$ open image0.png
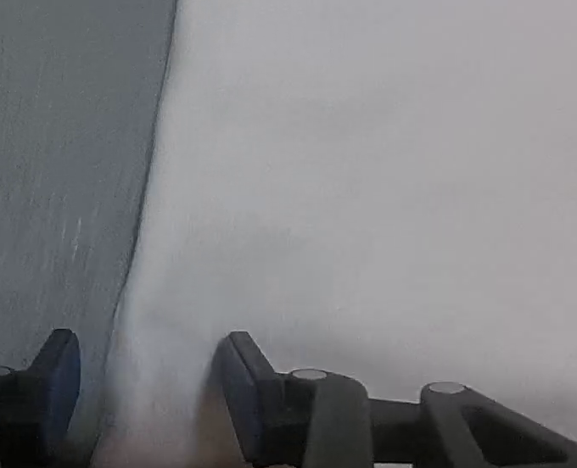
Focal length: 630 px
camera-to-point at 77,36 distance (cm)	18
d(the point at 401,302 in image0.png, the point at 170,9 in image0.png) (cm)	12
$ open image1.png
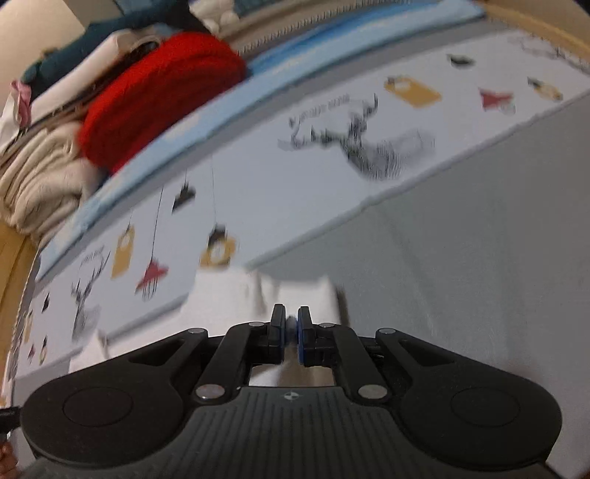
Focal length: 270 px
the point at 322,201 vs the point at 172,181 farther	point at 172,181
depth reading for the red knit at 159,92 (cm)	65
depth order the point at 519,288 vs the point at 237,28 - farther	point at 237,28
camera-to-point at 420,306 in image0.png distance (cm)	19
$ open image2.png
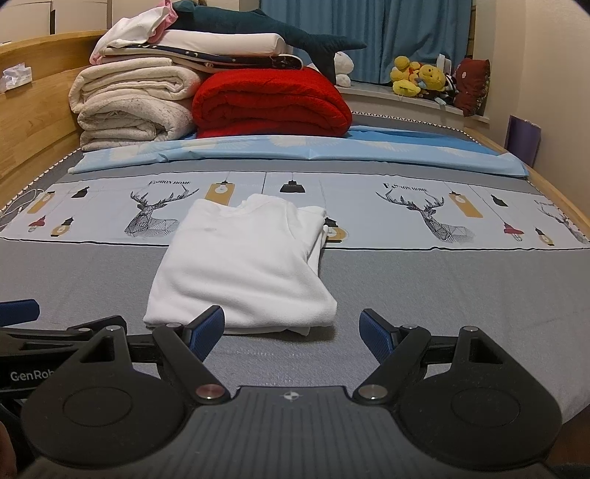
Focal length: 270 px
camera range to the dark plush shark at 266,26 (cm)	88
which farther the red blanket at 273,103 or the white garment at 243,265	red blanket
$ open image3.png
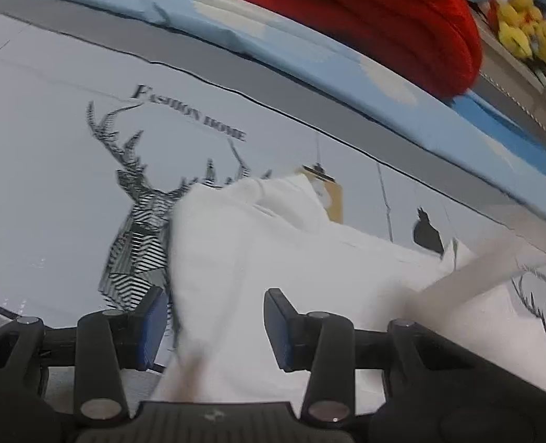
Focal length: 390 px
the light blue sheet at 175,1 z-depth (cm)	50
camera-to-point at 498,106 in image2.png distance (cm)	117
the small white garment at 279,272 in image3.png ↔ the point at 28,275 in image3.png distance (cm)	21
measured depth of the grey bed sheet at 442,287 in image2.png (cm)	40
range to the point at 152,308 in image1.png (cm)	37
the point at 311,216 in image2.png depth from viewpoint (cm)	45
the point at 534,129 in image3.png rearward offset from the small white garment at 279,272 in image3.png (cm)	86
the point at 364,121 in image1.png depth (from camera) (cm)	40
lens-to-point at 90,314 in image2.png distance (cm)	34
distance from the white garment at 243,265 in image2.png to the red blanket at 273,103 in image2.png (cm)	74
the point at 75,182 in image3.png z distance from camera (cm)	29
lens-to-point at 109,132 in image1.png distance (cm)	68
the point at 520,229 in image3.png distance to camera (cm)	66
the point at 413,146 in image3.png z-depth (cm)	61
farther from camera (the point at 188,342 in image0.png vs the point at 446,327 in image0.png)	point at 446,327 in image0.png
